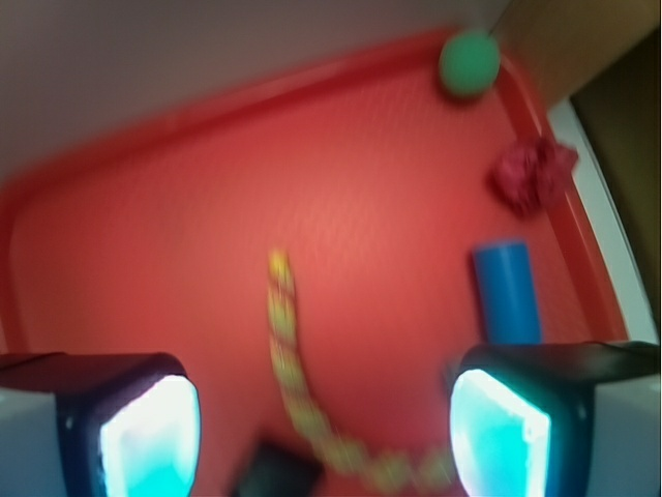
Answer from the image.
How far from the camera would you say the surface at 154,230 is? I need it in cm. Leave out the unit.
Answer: 24
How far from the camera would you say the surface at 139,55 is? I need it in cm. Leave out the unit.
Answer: 19
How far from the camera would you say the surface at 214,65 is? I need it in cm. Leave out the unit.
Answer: 21
